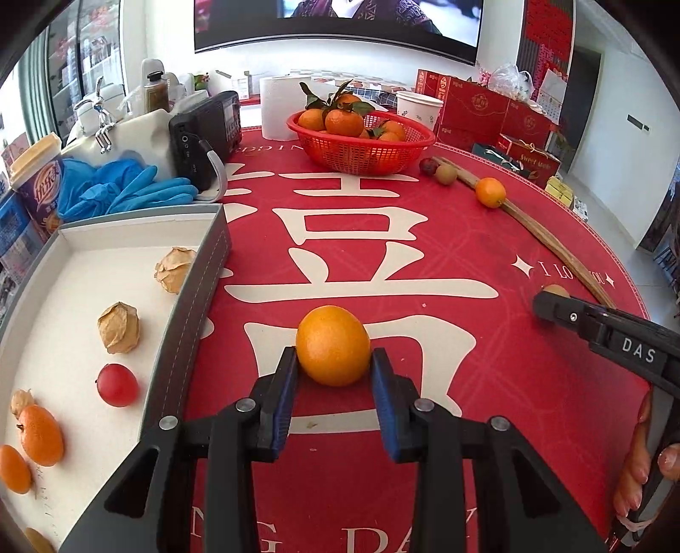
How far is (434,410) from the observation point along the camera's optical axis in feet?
0.24

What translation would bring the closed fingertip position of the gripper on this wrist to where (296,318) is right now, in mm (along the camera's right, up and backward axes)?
(-21, 19, -16)

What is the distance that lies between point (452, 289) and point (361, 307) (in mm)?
66

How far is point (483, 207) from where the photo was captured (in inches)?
9.65

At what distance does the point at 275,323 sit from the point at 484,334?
0.13 metres

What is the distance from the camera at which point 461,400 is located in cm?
11.8

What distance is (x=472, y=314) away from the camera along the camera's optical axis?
0.15 metres

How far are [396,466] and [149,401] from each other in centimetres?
10.9

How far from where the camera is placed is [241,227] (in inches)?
7.76

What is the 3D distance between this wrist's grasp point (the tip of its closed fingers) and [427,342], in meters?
0.06

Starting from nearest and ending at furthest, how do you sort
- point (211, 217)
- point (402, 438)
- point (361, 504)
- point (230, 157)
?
point (402, 438)
point (361, 504)
point (211, 217)
point (230, 157)

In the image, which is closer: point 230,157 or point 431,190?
point 431,190

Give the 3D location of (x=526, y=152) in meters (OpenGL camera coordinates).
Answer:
(1.070, 0.764, -1.002)

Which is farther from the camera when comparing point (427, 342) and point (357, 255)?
point (357, 255)

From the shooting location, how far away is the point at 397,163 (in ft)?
0.79

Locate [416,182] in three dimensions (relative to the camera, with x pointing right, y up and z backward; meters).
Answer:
(0.093, 0.120, -0.263)

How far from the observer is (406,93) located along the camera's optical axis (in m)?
0.31

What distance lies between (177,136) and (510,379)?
32.7 centimetres

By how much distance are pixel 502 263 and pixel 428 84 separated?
4.684 ft

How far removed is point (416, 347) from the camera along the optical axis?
0.14m

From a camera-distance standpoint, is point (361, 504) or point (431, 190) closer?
point (361, 504)

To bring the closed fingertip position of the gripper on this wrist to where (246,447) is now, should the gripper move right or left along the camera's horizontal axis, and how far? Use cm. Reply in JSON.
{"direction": "left", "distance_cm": 2.4}

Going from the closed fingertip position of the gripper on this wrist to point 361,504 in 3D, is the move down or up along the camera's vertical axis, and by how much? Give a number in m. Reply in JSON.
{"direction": "down", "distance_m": 0.059}

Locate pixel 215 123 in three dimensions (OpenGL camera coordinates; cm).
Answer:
(-12.8, 18.1, -22.0)

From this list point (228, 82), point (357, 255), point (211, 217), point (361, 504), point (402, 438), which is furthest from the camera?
point (228, 82)

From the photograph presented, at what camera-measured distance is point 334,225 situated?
0.665 ft

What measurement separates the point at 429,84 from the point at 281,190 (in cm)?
140.8
